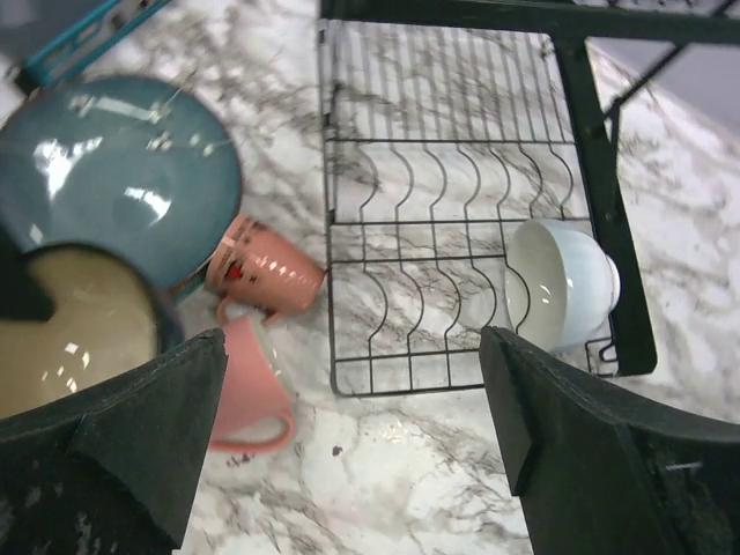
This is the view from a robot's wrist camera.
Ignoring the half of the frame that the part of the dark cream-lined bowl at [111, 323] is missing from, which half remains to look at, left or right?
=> left
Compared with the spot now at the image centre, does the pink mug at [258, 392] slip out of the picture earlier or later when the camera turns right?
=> earlier
